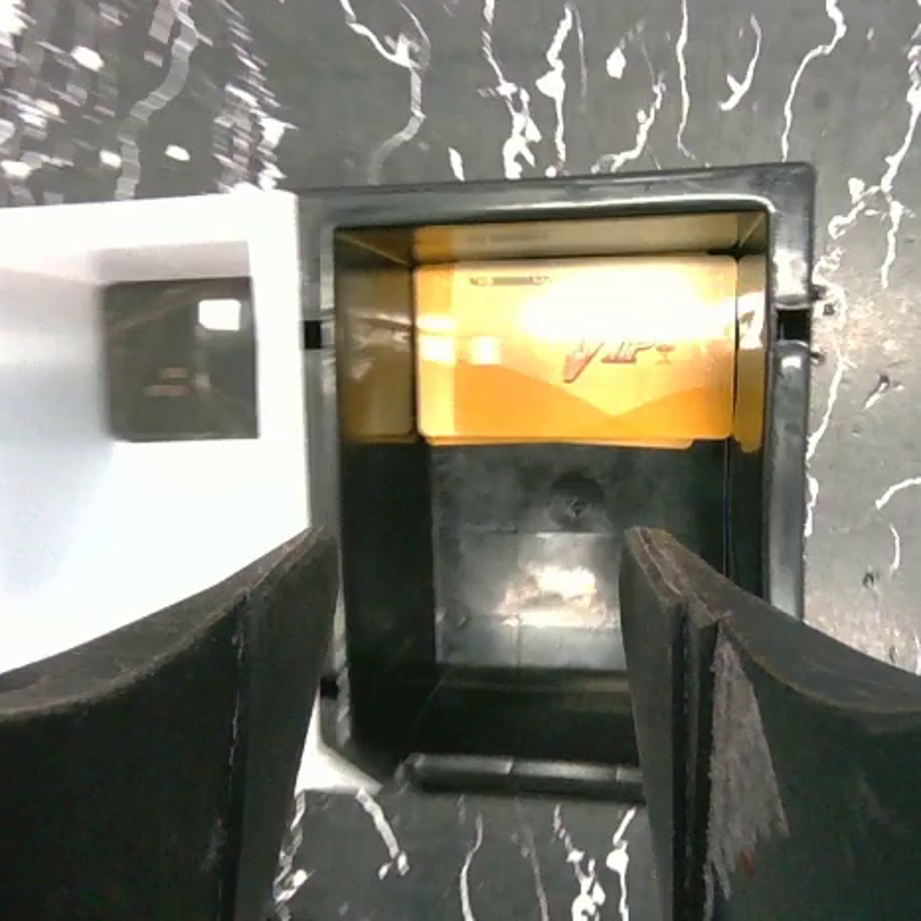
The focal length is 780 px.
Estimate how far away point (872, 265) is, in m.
0.238
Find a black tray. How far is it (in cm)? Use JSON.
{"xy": [431, 692], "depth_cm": 26.7}
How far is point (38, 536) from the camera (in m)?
0.250
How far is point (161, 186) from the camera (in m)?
0.276
